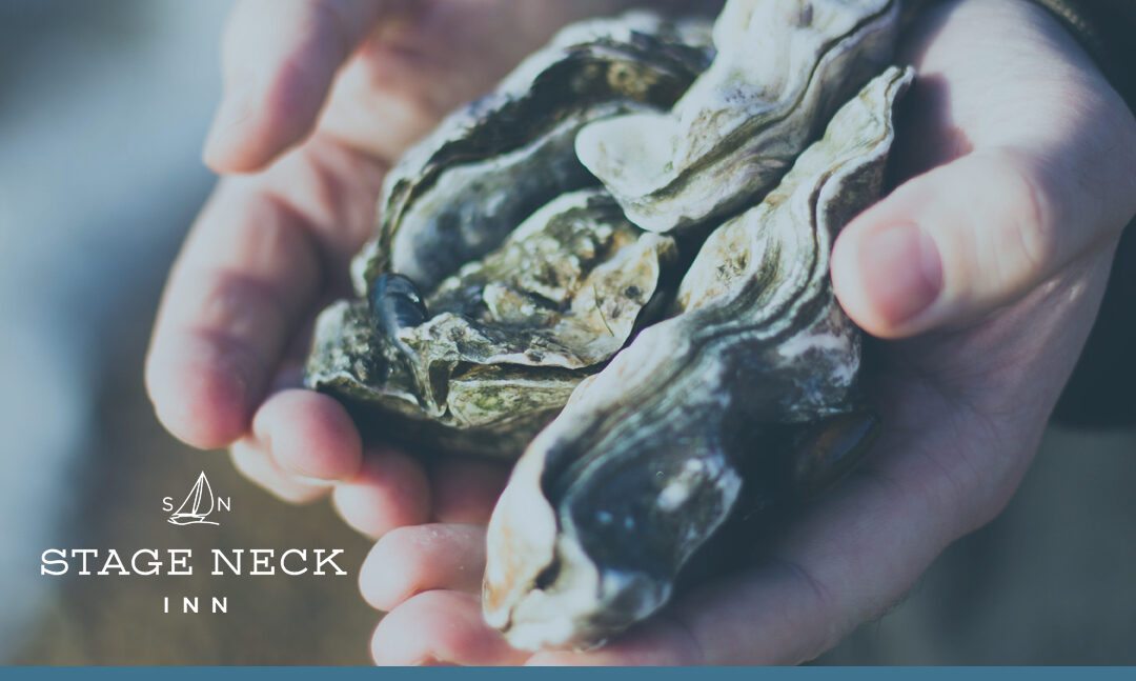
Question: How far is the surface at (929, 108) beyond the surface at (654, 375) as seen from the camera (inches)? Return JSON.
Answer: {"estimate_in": 1.6}

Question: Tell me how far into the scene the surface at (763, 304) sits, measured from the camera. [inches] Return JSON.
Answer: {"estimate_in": 7.9}

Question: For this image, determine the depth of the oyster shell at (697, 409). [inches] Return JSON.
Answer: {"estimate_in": 7.4}

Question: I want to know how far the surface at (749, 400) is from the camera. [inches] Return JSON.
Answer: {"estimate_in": 7.6}

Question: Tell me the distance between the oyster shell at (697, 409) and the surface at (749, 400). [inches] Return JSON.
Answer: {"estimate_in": 0.4}

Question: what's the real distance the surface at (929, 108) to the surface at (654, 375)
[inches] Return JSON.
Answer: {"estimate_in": 3.5}

